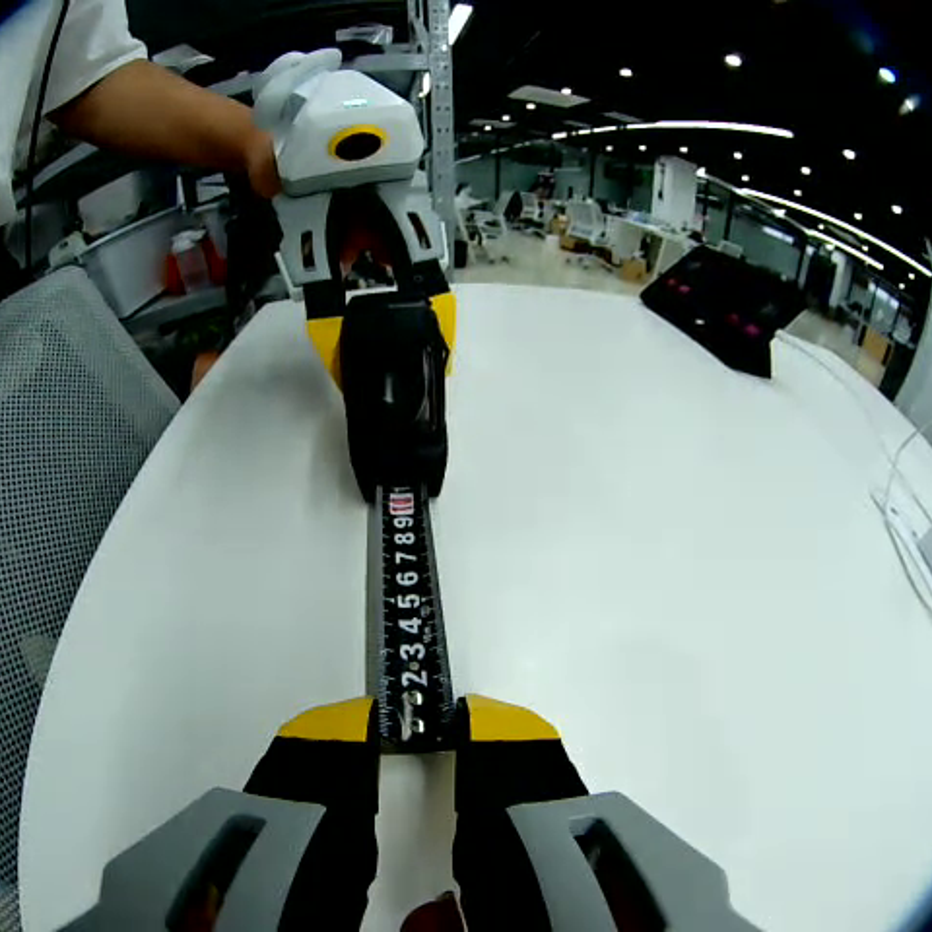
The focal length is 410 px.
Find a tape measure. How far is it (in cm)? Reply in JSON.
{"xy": [410, 678], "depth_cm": 11.8}
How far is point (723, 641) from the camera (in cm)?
13.3
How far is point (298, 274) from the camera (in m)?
0.195
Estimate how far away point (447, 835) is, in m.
0.093
